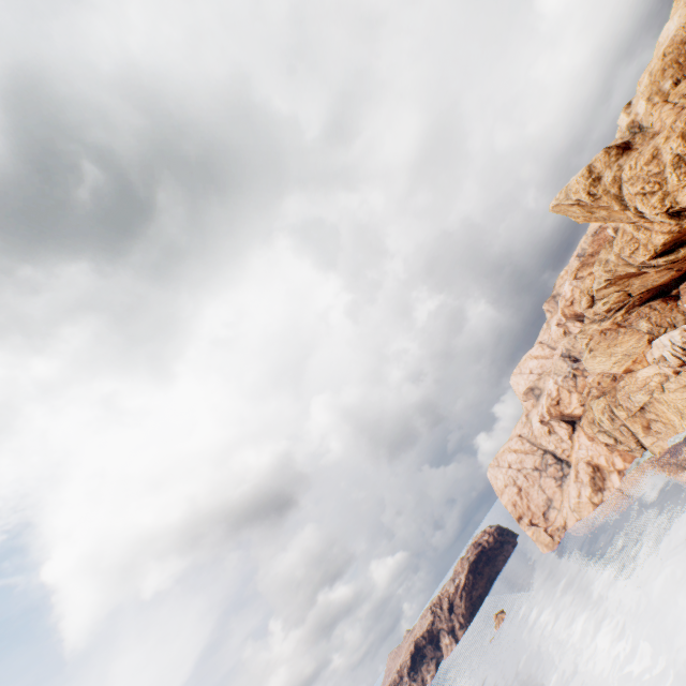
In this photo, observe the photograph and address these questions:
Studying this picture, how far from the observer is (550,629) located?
7594 centimetres

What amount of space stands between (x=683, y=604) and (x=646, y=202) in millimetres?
55826

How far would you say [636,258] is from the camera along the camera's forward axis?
6888 cm

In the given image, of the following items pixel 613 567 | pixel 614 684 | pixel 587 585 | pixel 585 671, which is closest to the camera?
pixel 614 684

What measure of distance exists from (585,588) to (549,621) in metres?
14.0

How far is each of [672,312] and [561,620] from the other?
73.6 meters

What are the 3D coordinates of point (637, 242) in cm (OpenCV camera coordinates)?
(5796, -1974, 6756)

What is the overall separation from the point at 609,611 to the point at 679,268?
68.6 metres

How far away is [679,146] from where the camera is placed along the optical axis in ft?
145

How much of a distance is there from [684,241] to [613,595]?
66.1 metres

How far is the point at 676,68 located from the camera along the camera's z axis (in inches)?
1981

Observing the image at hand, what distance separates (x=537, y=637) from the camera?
7944 cm

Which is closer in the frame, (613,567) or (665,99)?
(665,99)

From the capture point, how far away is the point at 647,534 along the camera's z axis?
6431 centimetres

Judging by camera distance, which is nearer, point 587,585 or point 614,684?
point 614,684

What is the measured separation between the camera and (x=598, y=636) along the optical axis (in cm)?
5853

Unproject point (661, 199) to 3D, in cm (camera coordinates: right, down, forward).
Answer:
(4512, -2025, 4853)

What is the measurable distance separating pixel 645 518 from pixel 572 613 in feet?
81.8

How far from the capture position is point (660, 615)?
48469mm

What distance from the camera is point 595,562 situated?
7650 centimetres

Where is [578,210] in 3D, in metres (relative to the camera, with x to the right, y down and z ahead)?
(44.71, -25.16, 65.19)

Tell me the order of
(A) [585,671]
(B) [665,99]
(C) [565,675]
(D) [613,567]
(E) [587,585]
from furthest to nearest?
1. (E) [587,585]
2. (D) [613,567]
3. (C) [565,675]
4. (A) [585,671]
5. (B) [665,99]

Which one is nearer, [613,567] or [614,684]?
[614,684]
